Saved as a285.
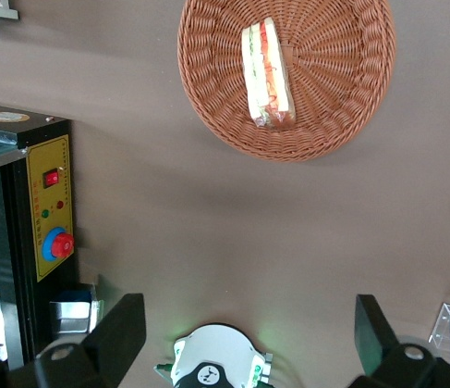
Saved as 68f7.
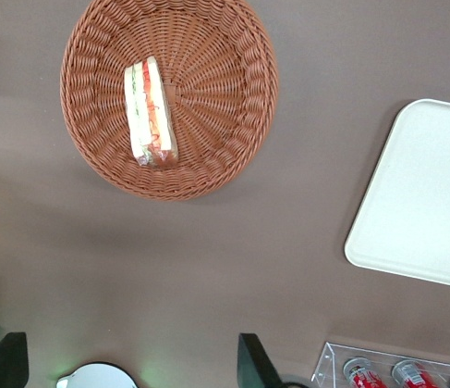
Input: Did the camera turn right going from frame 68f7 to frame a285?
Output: no
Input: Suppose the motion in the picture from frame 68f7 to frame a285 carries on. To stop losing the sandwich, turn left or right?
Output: right
